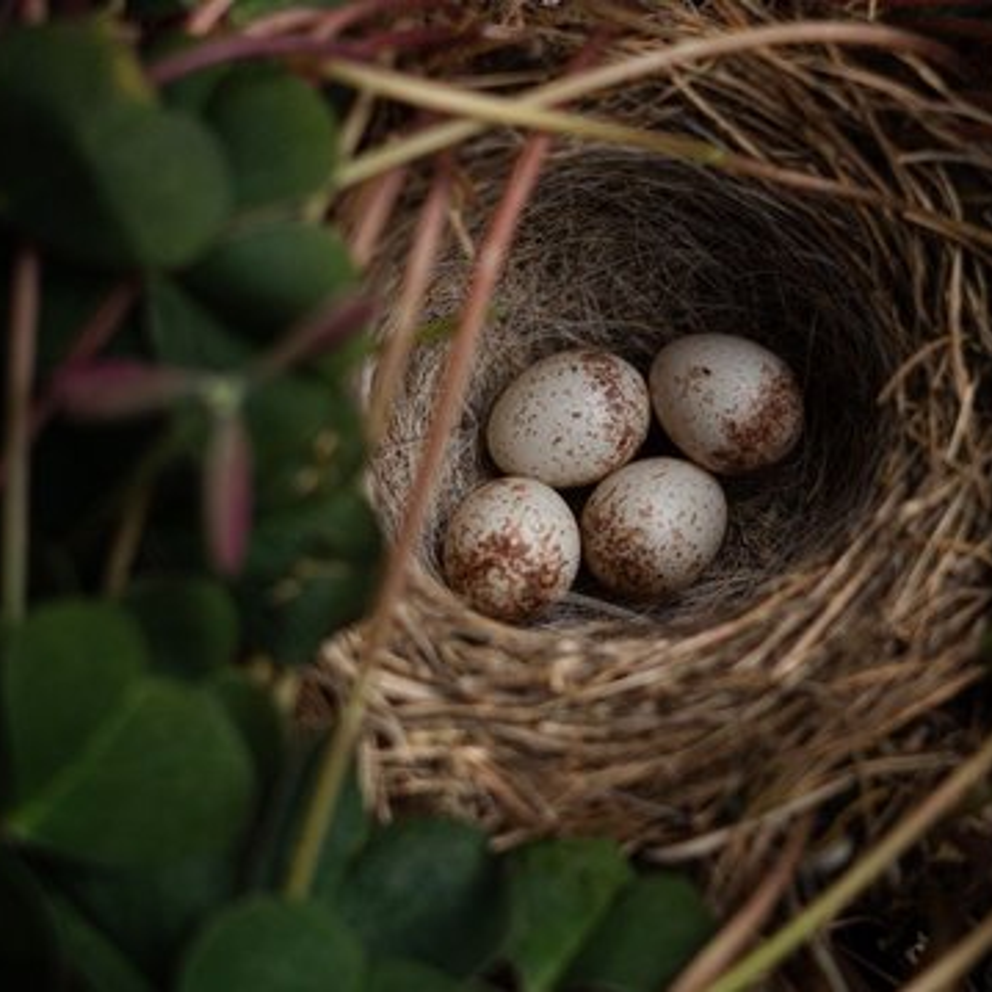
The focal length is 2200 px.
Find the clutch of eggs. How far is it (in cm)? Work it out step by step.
Pixel: (628, 493)
Opposite edges: (446, 578), (786, 366)
Apparent span = √((786 - 446)² + (578 - 366)²) = 401 px
Actual span ≈ 4.8 cm
Distance from the camera = focal length · actual span / apparent span = 2200 · 4.8 / 401 = 26.3 cm
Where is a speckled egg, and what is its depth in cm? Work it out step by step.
Pixel: (570, 418)
Opposite edges: (490, 451), (645, 388)
Apparent span = √((645 - 490)² + (451 - 388)²) = 167 px
Actual span ≈ 2.0 cm
Distance from the camera = focal length · actual span / apparent span = 2200 · 2.0 / 167 = 26.3 cm
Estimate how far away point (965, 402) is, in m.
0.22
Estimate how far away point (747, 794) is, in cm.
20.3
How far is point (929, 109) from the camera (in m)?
0.21
